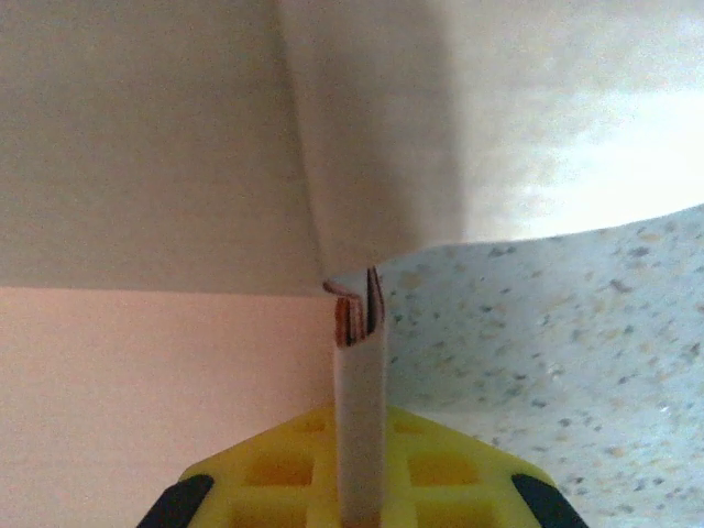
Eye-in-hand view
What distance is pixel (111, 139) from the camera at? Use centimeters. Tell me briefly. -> The range from the camera to pixel (111, 139) is 8 centimeters.
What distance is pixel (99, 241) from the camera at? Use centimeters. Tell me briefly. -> The distance between the lens and pixel (99, 241) is 8 centimeters.
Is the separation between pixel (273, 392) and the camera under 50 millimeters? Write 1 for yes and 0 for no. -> 0
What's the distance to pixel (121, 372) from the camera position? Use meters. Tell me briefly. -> From the lens, pixel (121, 372) is about 0.09 meters away.
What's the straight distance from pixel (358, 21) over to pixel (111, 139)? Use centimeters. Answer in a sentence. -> Measured in 3D, the distance from pixel (358, 21) to pixel (111, 139) is 5 centimeters.
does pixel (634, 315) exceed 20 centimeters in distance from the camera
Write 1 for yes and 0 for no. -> 0
